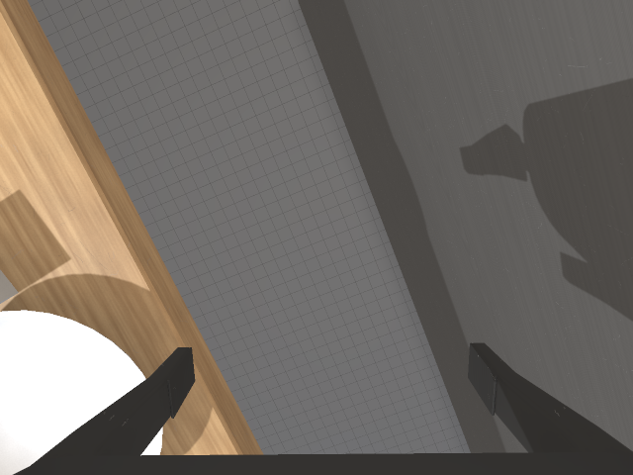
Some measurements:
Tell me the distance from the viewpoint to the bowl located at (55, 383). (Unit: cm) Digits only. 24.8
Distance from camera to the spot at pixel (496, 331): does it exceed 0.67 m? nope
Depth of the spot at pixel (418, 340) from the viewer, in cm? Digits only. 108.6
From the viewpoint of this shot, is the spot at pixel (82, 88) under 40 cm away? nope
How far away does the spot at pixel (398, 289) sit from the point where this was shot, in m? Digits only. 1.052
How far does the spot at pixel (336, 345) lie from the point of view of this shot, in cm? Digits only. 109.1
